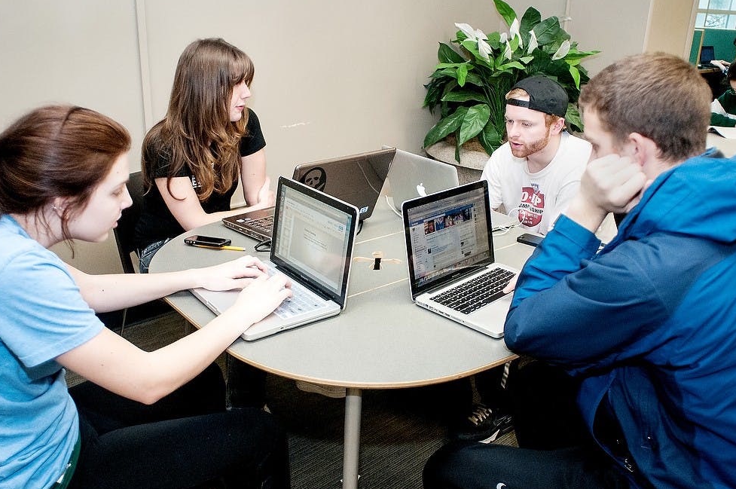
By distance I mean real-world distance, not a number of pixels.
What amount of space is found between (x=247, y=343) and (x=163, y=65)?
7.02 ft

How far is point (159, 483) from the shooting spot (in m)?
1.25

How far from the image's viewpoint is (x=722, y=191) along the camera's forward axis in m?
1.01

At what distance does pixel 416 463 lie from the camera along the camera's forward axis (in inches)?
82.5

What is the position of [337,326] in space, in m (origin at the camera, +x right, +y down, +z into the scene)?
(-0.08, 0.20, 1.50)

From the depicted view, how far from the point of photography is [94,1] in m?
2.78

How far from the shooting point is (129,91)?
3001mm

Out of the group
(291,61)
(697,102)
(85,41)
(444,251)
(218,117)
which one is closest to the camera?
(697,102)

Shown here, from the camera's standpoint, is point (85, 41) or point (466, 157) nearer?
point (85, 41)

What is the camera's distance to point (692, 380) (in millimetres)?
1079

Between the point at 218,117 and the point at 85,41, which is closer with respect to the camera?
the point at 218,117

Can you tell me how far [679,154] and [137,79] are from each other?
257 cm

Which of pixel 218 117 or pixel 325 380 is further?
pixel 218 117

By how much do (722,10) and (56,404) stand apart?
668cm

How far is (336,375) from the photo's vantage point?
1295 mm

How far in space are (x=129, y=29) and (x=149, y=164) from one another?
3.34 feet

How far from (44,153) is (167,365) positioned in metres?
0.46

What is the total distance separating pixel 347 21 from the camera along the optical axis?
376cm

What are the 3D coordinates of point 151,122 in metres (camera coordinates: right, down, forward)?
(-1.10, -0.62, 3.09)

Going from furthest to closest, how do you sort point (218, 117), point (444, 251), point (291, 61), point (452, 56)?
point (452, 56) → point (291, 61) → point (218, 117) → point (444, 251)

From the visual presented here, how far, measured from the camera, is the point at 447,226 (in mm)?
1651

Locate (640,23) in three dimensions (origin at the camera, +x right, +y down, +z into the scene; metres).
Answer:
(1.86, -1.51, 4.19)

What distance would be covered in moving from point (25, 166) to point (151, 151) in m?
1.19
